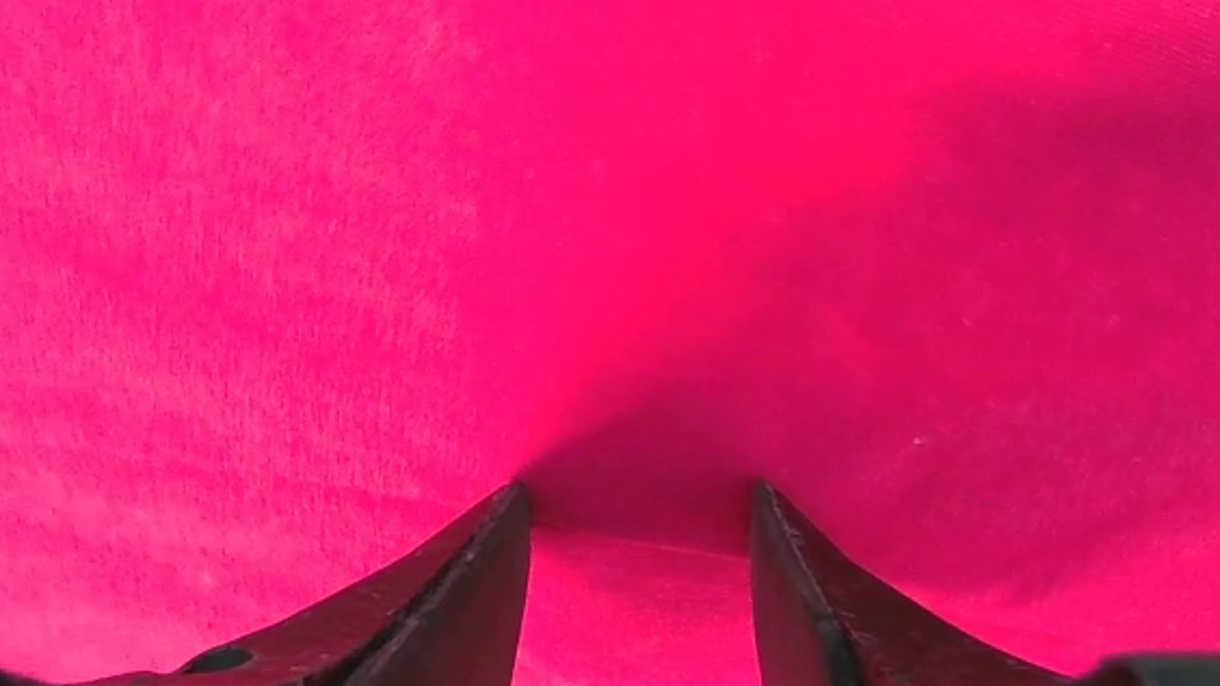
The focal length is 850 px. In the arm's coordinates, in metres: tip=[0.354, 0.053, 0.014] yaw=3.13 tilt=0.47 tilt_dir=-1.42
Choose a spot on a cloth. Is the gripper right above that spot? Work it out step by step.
Cloth: at (916, 206)
Spot straight below the gripper: (635, 507)
Offset right in the image ≈ 0.043 m
Offset up in the image ≈ 0.053 m
Image right, in the arm's axes = (cos(yaw), sin(yaw)) = (cos(3.13), sin(3.13)) = (-1.000, 0.012)
Image up, in the arm's axes = (-sin(yaw), cos(yaw)) = (-0.012, -1.000)
Move = offset right × image right + offset up × image up = 0.043 × (-1.000, 0.012) + 0.053 × (-0.012, -1.000) = (-0.044, -0.052) m
Goal = tip + move = (0.354, 0.053) + (-0.044, -0.052) = (0.310, 0.001) m
Distance to move = √((-0.044)² + (-0.052)²) = 0.068 m
Lined up (within 0.02 m)? 0.068 ≥ 0.02, so no
